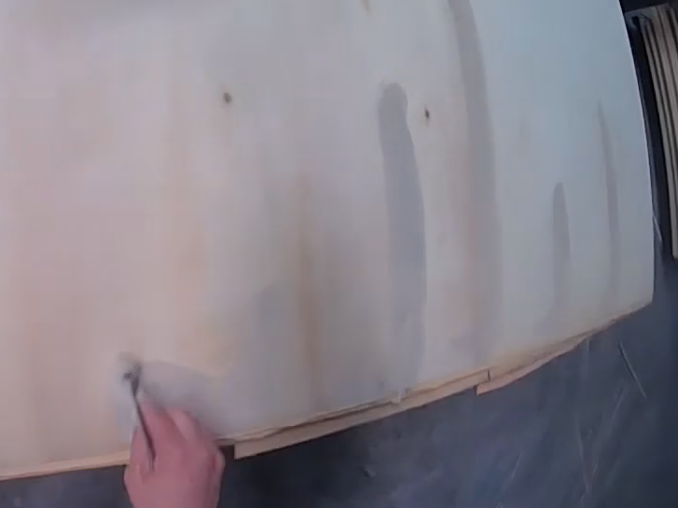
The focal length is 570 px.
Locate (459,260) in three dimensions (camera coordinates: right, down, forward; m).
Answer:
(0.180, 0.010, 0.835)

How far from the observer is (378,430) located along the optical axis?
150.4cm

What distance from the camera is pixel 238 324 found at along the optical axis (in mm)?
610

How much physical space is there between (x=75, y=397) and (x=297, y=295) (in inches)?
10.65

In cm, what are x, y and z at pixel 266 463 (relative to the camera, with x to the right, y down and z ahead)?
(-14.6, 48.4, 126.1)

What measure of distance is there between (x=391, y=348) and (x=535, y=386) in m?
1.521

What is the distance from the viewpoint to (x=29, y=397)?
1.570ft

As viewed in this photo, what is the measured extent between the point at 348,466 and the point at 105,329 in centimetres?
107.4

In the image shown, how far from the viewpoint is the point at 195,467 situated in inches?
17.97

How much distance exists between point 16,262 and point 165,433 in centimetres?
21.1

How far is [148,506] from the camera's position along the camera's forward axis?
441 millimetres

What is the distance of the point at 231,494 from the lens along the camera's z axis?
47.42 inches

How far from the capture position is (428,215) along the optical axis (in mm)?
791

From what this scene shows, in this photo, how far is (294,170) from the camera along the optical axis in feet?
2.133

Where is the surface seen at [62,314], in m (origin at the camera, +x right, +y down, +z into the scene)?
(-0.258, 0.060, 0.495)

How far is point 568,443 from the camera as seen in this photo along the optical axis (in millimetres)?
2304
